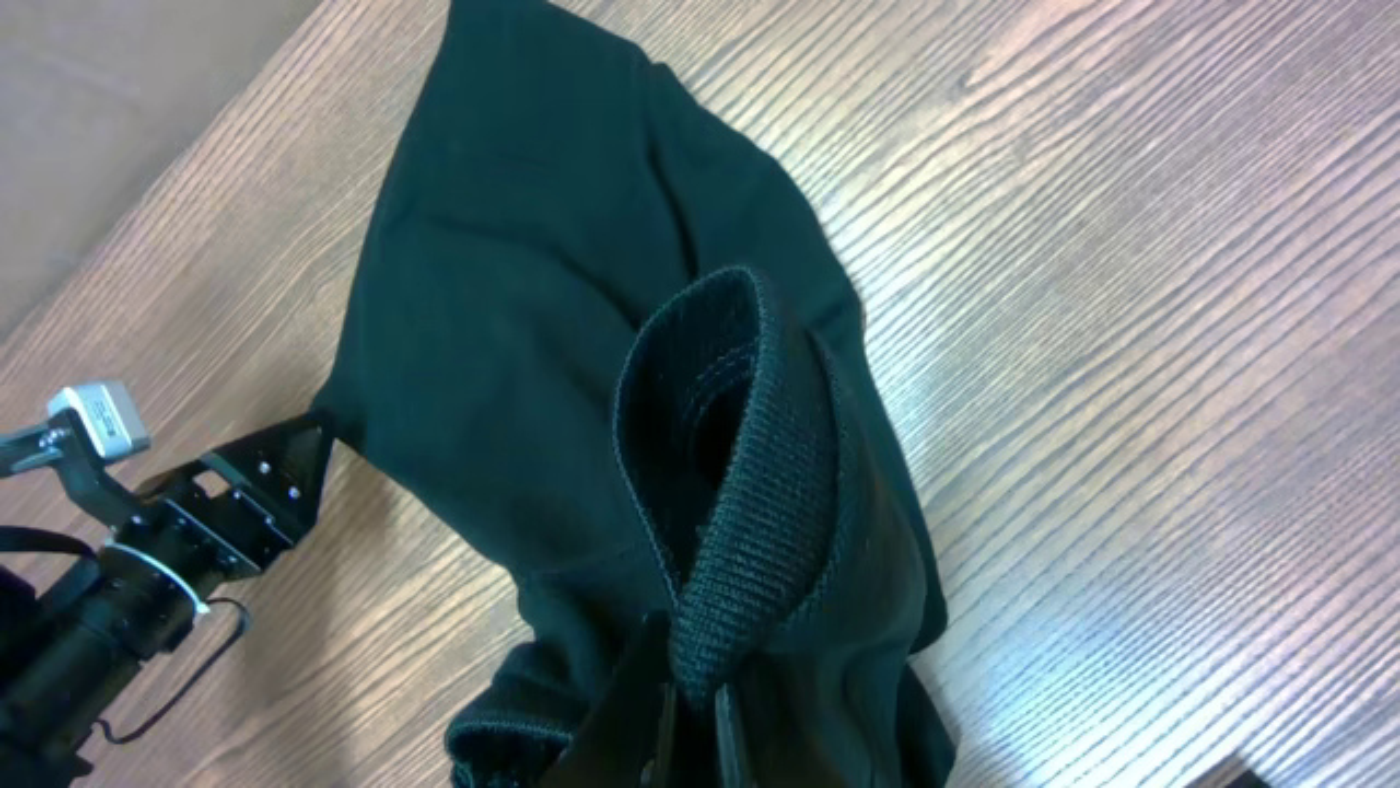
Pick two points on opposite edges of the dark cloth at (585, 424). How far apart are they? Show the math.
True size: about 30.9 cm
Opposite edges: (396, 481), (861, 343)
Apparent size = sqrt((861 - 396)^2 + (481 - 343)^2) = 485 px
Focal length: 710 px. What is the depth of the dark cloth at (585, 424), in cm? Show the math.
Depth = focal length * true size / apparent size = 710 * 30.9 / 485 = 45.2 cm
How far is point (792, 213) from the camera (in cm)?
42.4
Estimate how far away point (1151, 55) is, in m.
0.389
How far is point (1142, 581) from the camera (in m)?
0.371
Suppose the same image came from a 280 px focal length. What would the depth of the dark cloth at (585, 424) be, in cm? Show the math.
Depth = focal length * true size / apparent size = 280 * 30.9 / 485 = 17.8 cm
